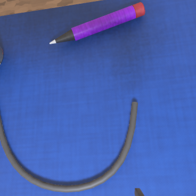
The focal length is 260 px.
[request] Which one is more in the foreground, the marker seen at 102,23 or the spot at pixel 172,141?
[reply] The spot at pixel 172,141.
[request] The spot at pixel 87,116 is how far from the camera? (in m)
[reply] 0.301 m.
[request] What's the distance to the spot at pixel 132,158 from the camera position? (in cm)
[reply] 27.3 cm.
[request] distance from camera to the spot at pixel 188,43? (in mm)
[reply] 328 mm.
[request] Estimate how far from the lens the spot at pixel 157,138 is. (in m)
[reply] 0.280 m.
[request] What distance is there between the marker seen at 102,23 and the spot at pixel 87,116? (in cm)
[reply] 12.3 cm.
